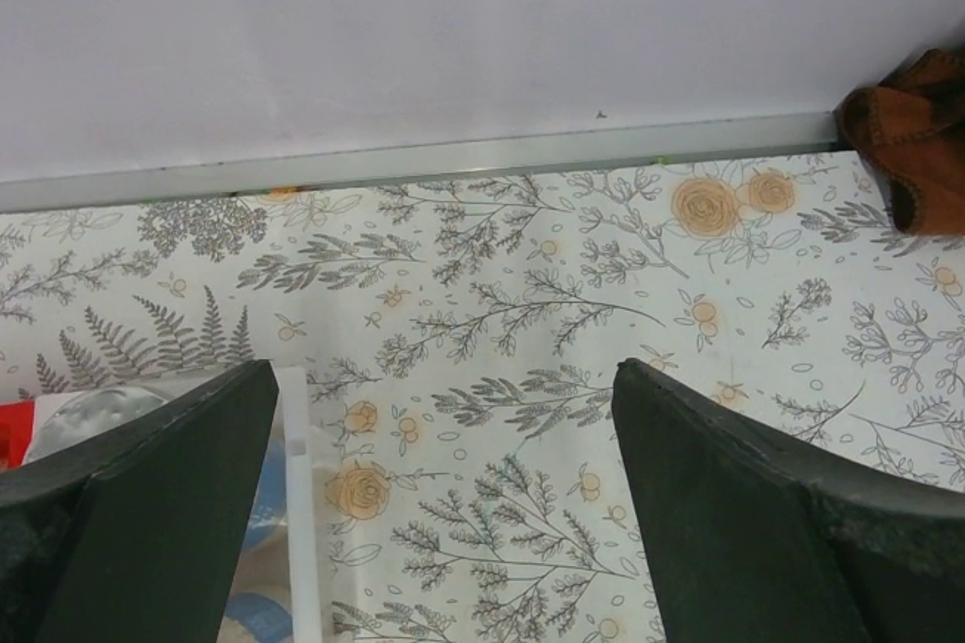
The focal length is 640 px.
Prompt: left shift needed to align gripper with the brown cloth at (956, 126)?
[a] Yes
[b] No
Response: b

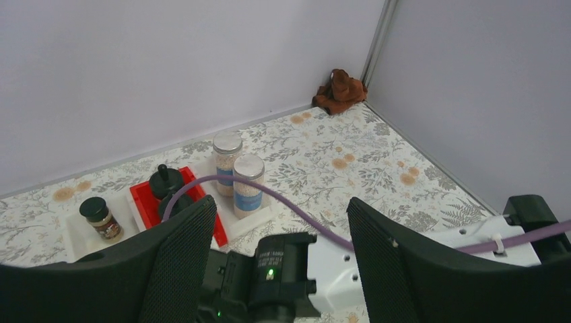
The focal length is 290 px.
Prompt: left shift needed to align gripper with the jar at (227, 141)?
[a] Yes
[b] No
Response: a

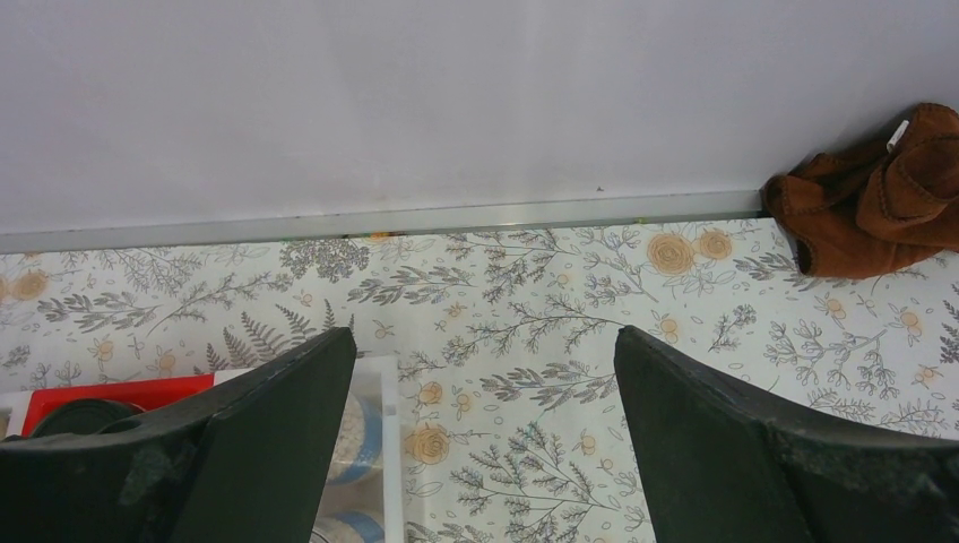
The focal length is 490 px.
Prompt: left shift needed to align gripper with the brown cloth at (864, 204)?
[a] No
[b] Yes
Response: a

